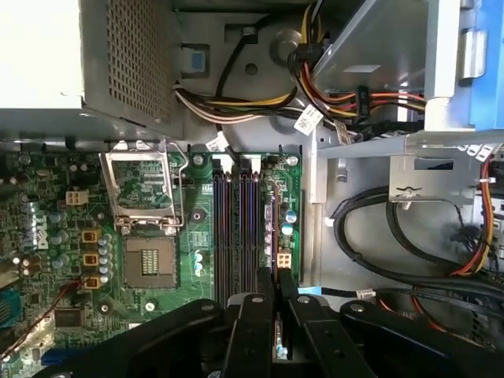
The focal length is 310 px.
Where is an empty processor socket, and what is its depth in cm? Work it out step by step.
Pixel: (149, 264)
Endpoints: (124, 263), (174, 263)
Size in pixels = 174 − 124 = 50 px
Actual size ≈ 3.8 cm
Distance from the camera = focal length × actual size / size in pixels = 310 × 3.8 / 50 = 23.6 cm
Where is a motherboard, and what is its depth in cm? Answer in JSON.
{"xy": [48, 205], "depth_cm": 23.7}
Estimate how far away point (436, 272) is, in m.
0.263
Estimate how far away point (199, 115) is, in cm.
22.5
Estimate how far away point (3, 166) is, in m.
0.229
